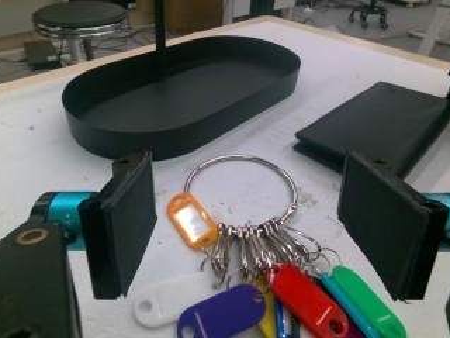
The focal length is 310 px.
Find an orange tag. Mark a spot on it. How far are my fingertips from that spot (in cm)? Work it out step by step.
Where the fingertips would meet: pixel (246, 189), depth ≈ 11.4 cm
Orange tag: pixel (194, 224), depth ≈ 21.1 cm
Forward = object depth - fingertip depth = 21.1 - 11.4 = 9.7 cm
Right of the fingertips ≈ -2.8 cm
Down from the fingertips ≈ 3.1 cm
Distance = sqrt(forward^2 + right^2 + down^2) = sqrt(9.7^2 + (-2.8)^2 + 3.1^2) = 10.6 cm
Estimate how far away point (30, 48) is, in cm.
201.3
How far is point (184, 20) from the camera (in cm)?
252.3
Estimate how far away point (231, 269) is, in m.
0.183
